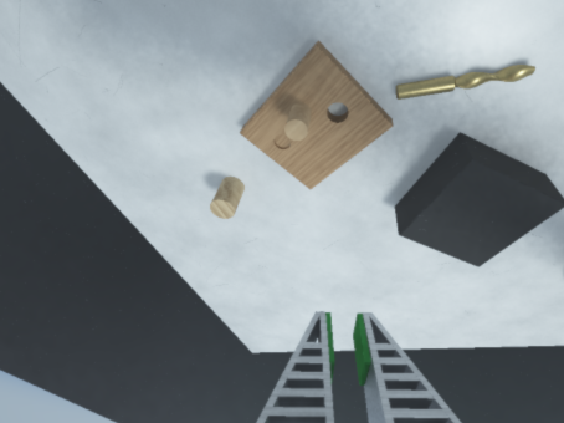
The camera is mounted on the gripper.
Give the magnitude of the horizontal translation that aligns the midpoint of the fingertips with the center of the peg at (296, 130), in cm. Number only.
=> 3.8
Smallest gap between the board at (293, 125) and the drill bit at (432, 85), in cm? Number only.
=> 1.3
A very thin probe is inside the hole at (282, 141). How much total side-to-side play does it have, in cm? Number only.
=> 1.4
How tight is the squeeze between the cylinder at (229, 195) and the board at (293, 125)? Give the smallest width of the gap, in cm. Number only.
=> 4.9
